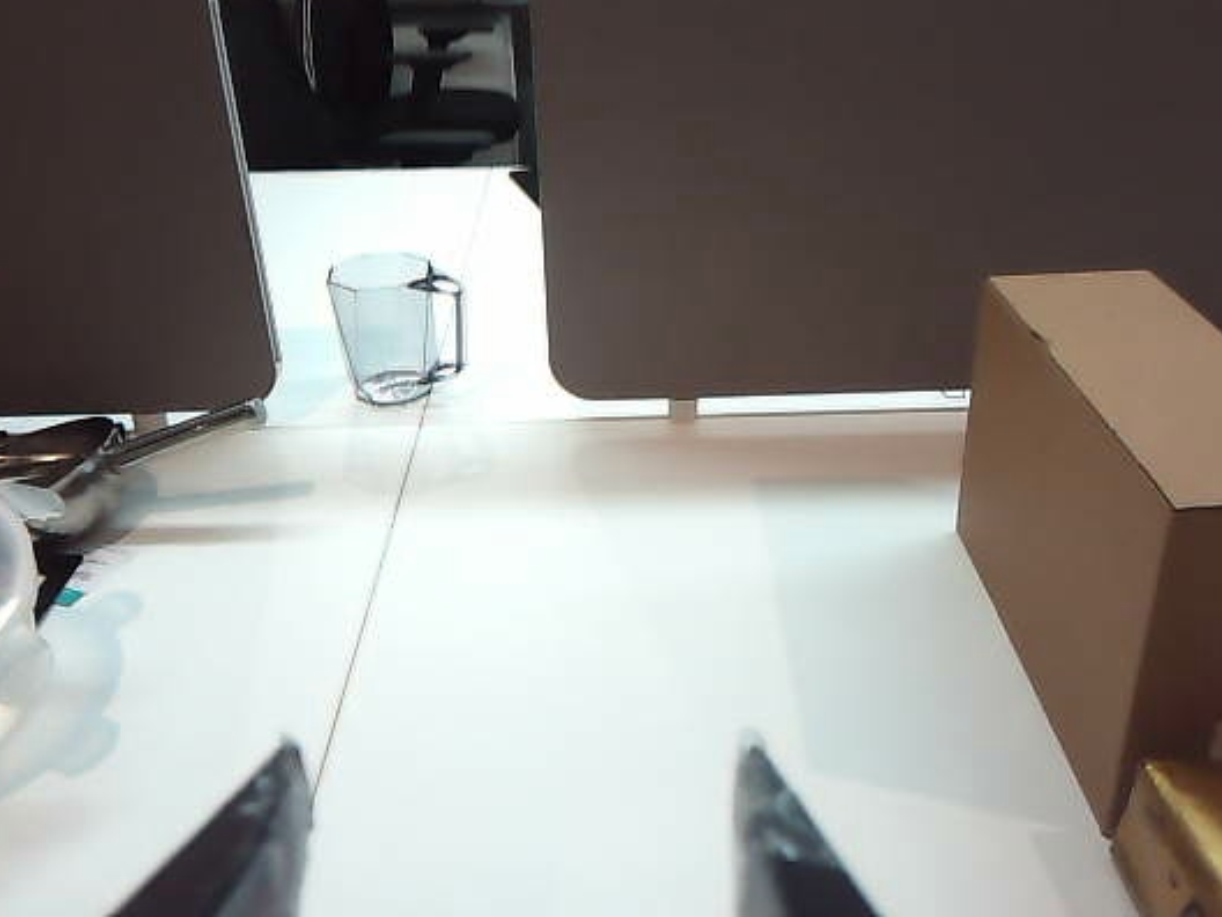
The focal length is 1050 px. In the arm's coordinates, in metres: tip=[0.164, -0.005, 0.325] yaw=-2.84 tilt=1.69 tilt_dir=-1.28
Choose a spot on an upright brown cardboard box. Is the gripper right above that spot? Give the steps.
Upright brown cardboard box: pixel (1139, 501)
Spot straight below the gripper: below the picture
Offset right in the picture ≈ 0.205 m
Offset up in the picture ≈ 0.293 m
Picture right, in the arm's axes = (cos(yaw), sin(yaw)) = (cos(-2.84), sin(-2.84)) = (-0.955, -0.297)
Picture up, in the arm's axes = (-sin(yaw), cos(yaw)) = (0.297, -0.955)
Move = offset right · picture right + offset up · picture up = 0.205 · (-0.955, -0.297) + 0.293 · (0.297, -0.955) = (-0.109, -0.341) m
Goal = tip + move = (0.164, -0.005) + (-0.109, -0.341) = (0.055, -0.346) m
Length of the move = √((-0.109)² + (-0.341)²) = 0.358 m
Lined up (within 0.02 m)? 0.358 ≥ 0.02, so no
